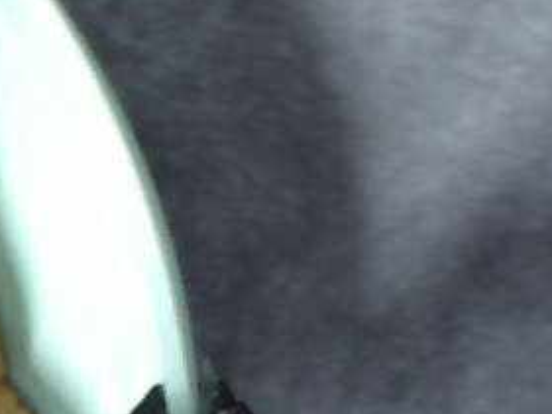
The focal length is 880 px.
What's the length of the vector from the spot at <215, 293> to the plate at <107, 261>, in inches? Number only.
0.7

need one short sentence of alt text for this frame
Blurry close-up of a pale curved rim, likely a plate, on dark grey cloth.

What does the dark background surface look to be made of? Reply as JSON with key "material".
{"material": "fabric"}

What's the depth to the spot at <132, 363>, in inches? Number only.
5.5

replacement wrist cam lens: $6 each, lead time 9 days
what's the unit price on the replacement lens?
The replacement lens costs $6 each.

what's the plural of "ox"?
Oxen

Tell me how far into the scene the plate at <107, 261> sits, measured from the camera. I need it in inches. Number only.
5.5

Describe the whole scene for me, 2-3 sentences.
A pale, slightly greenish-white dish-like object with a curved edge fills the left side, with a bit of something tan at the lower-left corner. The rest is a dark grey, soft-looking surface with lighter patches. Small black tips, probably the gripper's, poke in at the bottom edge.

I'd like the distance from the camera to the spot at <501, 4>. I need it in inches. Number only.
5.0

